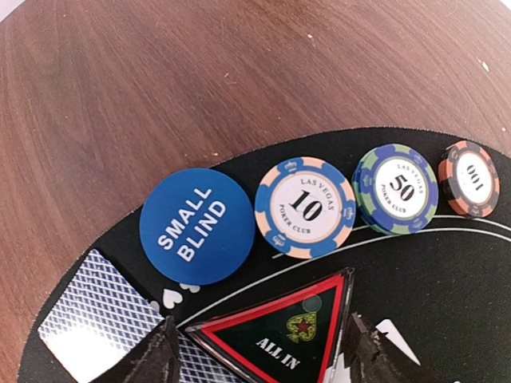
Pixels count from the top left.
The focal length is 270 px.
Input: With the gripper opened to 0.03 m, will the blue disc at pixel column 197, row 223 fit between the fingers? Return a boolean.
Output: false
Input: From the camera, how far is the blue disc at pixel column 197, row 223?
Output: 4.2 in
